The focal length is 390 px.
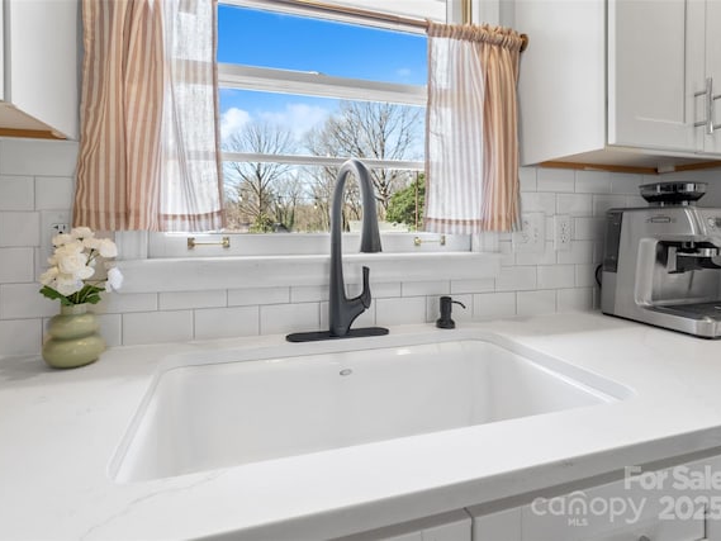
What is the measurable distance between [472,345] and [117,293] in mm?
979

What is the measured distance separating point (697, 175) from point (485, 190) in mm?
929

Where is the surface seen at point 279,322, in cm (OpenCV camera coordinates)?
(-24, 15, 114)

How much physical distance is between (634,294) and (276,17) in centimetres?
145

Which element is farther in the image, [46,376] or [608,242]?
[608,242]

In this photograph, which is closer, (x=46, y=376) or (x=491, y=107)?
(x=46, y=376)

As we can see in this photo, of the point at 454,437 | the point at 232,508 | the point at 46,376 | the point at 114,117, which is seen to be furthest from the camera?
the point at 114,117

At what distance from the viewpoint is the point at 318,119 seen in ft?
4.30

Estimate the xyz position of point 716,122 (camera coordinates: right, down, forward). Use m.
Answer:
(1.08, -0.45, 1.22)

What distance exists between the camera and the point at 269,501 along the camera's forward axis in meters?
0.42

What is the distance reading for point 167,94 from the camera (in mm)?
1012

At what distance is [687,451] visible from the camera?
22.9 inches

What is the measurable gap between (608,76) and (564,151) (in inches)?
8.7

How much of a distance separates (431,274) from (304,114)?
2.20 feet

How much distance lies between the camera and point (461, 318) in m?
1.32

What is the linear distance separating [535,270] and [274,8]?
1220 millimetres

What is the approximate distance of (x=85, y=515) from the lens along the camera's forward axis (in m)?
0.39

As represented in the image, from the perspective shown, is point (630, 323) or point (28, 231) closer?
point (28, 231)

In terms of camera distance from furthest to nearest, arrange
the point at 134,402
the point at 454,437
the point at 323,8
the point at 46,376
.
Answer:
the point at 323,8 → the point at 46,376 → the point at 134,402 → the point at 454,437

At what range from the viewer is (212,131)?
1.05 m

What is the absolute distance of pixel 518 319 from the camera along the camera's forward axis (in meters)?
1.35

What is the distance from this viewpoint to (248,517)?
390mm

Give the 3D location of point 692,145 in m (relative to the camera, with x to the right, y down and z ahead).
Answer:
(0.99, -0.37, 1.20)
